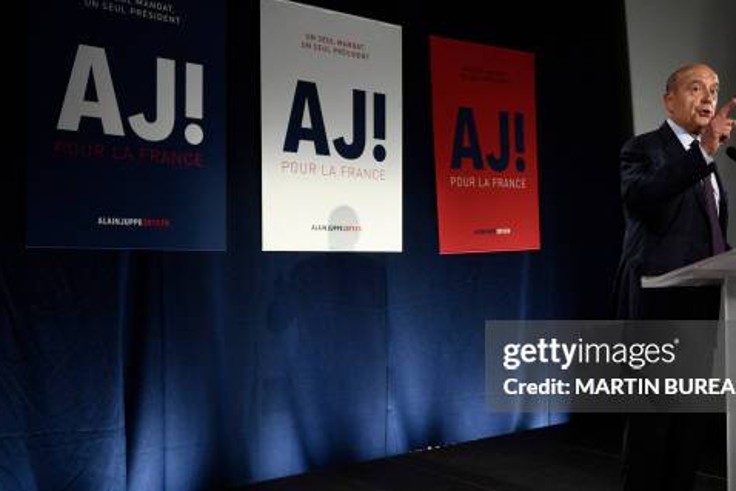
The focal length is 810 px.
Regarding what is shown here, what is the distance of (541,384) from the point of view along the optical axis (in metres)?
4.53

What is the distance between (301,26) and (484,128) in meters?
1.14

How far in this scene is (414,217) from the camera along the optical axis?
3915mm

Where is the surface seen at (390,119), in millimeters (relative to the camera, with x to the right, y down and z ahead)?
(106, -592, 3789)

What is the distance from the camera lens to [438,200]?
3967 millimetres

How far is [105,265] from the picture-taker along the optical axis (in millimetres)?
3049

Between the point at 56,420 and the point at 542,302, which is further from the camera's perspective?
the point at 542,302

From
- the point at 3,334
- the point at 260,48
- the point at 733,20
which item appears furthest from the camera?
the point at 733,20

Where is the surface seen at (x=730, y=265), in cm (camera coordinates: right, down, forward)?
(77, 4, 169)

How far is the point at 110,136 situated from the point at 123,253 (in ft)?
1.44

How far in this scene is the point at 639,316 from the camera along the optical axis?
2.32 meters

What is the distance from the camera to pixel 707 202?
230 centimetres

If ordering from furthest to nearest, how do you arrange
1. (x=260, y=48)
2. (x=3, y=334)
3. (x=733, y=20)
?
(x=733, y=20), (x=260, y=48), (x=3, y=334)

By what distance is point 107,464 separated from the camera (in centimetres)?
303

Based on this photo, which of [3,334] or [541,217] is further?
[541,217]

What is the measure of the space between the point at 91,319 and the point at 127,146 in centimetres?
66

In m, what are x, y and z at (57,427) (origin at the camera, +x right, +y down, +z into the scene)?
(-1.11, 0.65, 2.93)

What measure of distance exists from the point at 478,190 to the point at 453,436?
1264 mm

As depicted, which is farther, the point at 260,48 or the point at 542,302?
the point at 542,302

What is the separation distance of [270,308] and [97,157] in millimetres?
936

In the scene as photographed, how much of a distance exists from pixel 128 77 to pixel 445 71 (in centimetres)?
159

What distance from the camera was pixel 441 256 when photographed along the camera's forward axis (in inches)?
159

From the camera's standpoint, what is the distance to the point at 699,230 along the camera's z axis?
229 cm
